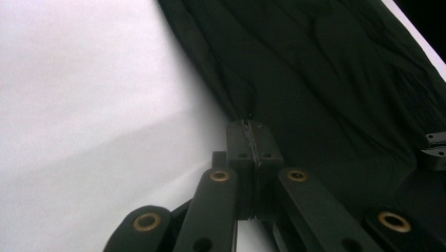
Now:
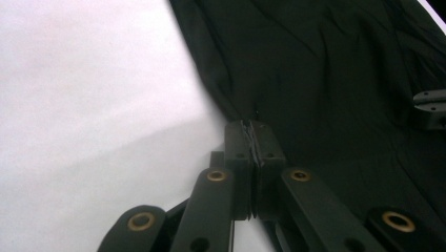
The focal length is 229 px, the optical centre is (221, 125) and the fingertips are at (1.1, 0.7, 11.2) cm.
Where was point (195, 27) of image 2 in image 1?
[187, 34]
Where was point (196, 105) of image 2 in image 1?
[189, 101]
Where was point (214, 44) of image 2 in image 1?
[208, 48]
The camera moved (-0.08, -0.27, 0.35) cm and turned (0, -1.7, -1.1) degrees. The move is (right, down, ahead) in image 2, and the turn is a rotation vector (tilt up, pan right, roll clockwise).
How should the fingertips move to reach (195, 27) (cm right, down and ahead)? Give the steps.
Match in image 1: (187, 34)
Lens distortion: small
Corrected for the turn = (187, 34) rotated by (0, 1.7, 1.1) degrees = (196, 34)
Disparity in y = 34 - 27 = 7 px, too small to triangulate
Depth by eye ≈ 12.4 cm
Right of the camera = (x - centre x) * depth / focal length = (195 - 221) * 12.4 / 229 = -1.4 cm
Down from the camera = (y - centre y) * depth / focal length = (27 - 125) * 12.4 / 229 = -5.3 cm
Offset = (right, down, depth) - fingertips = (-1.4, -5.3, 12.4) - (1.1, 0.7, 11.2) = (-2.5, -6.0, 1.2) cm
Between the fingers? no
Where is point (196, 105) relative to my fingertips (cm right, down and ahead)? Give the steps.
Match in image 1: (189, 101)
Lens distortion: small
Corrected for the turn = (189, 101) rotated by (0, 1.7, 1.1) degrees = (196, 101)
Disparity in y = 101 - 105 = -4 px, too small to triangulate
Depth by eye ≈ 11.9 cm
Right of the camera = (x - centre x) * depth / focal length = (196 - 221) * 11.9 / 229 = -1.3 cm
Down from the camera = (y - centre y) * depth / focal length = (105 - 125) * 11.9 / 229 = -1.0 cm
Offset = (right, down, depth) - fingertips = (-1.3, -1.0, 11.9) - (1.1, 0.7, 11.2) = (-2.4, -1.7, 0.7) cm
Between the fingers? maybe
